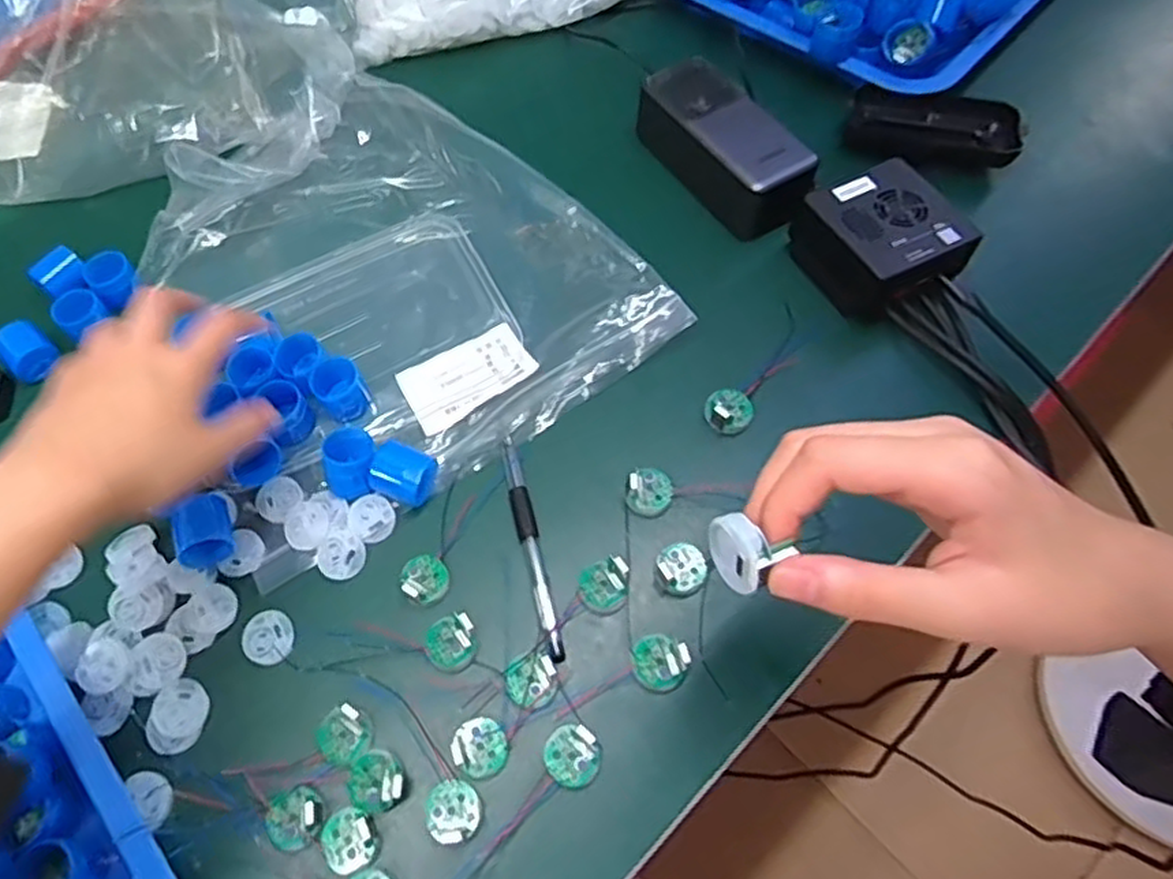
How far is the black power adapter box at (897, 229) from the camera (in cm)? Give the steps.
Endpoints: (816, 189), (911, 291)
True size ≈ 8.7 cm
Size in pixels = √((911 − 816)² + (291 − 189)²) = 139 px
Focal length ≈ 770 px
Distance = focal length × true size / size in pixels = 770 × 8.7 / 139 = 48.2 cm
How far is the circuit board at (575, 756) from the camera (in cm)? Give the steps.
Endpoints: (572, 723), (572, 790)
True size ≈ 3.1 cm
Size in pixels = 790 − 723 = 67 px
Distance = focal length × true size / size in pixels = 770 × 3.1 / 67 = 35.6 cm
